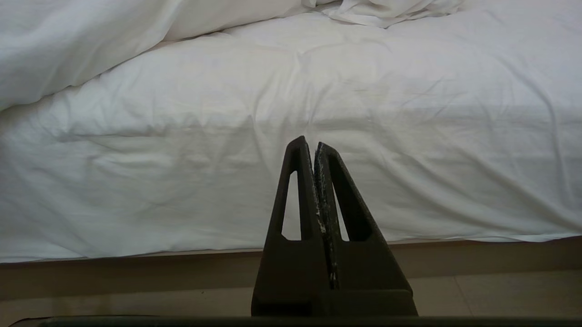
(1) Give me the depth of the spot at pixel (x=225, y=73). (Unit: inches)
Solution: 14.7 in
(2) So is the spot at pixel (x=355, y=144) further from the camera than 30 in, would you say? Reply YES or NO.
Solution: NO
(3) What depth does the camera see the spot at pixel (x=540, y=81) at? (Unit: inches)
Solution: 14.2 in
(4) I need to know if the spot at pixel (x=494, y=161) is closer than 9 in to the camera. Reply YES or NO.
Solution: NO
